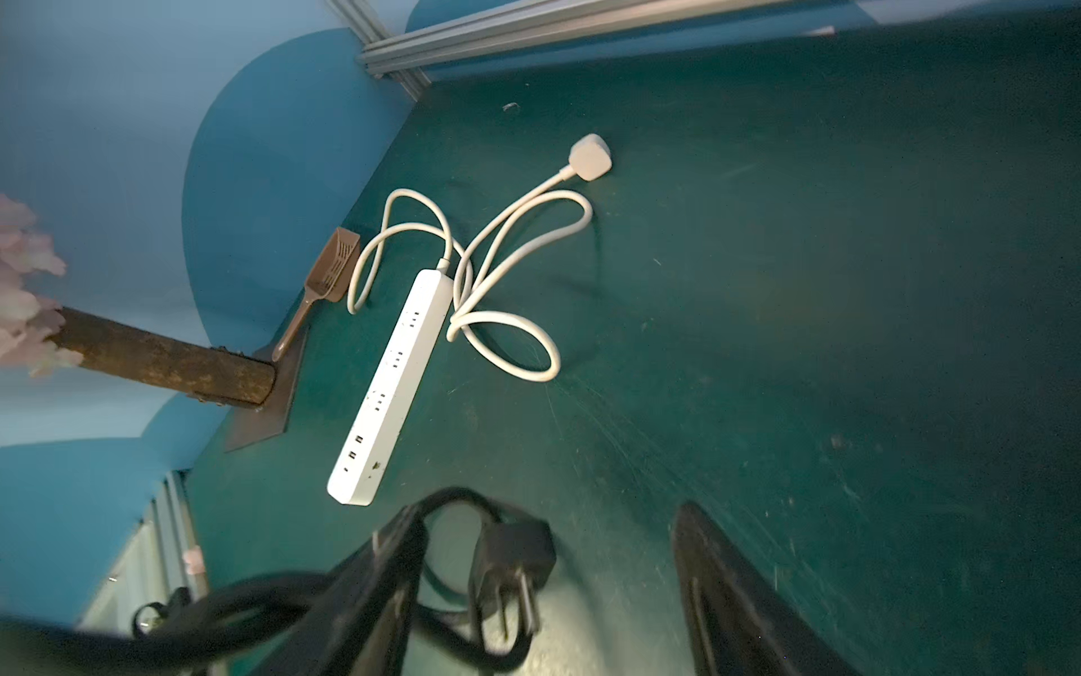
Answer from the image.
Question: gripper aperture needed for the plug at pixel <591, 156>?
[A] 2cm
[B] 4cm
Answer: [B] 4cm

